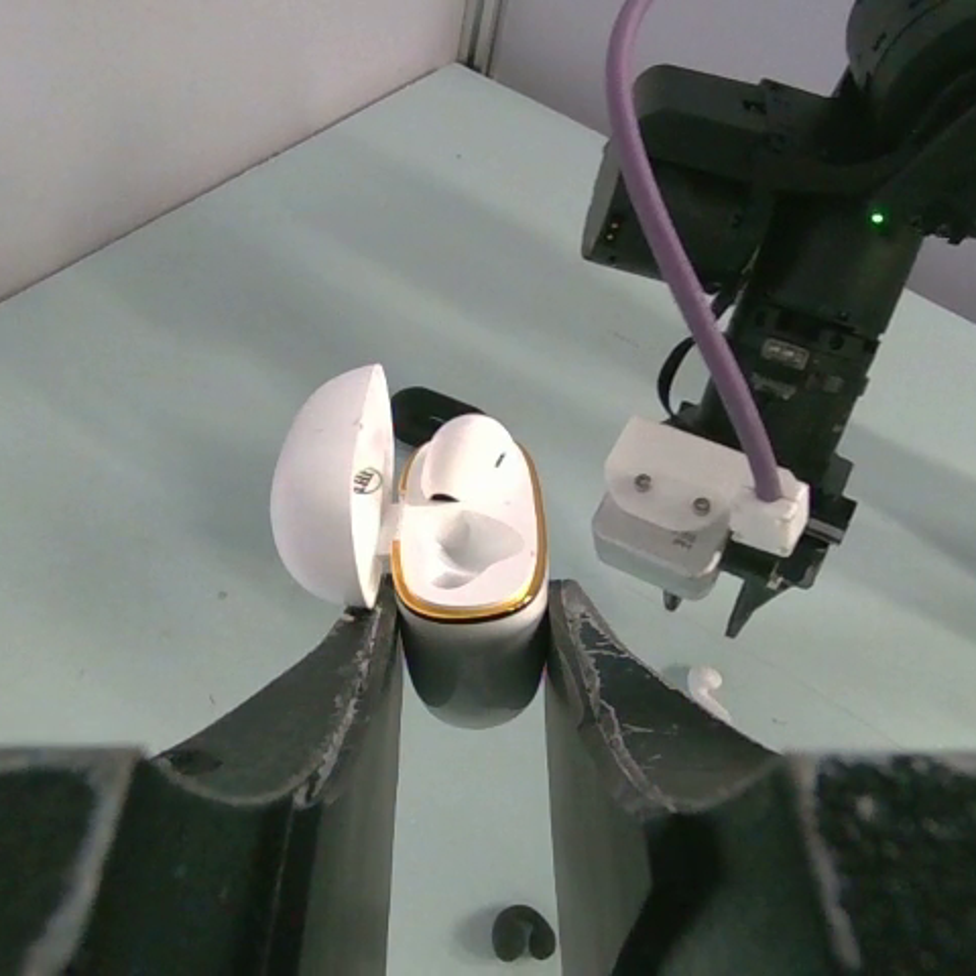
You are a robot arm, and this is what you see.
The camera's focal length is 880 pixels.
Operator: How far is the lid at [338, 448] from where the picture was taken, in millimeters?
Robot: Maybe 129 mm.
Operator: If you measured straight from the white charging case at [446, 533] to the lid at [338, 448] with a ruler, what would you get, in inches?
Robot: About 0.8 in.
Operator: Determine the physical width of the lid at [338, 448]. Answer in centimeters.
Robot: Best guess: 1.7 cm.
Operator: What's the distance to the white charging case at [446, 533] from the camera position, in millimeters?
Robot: Around 130 mm.
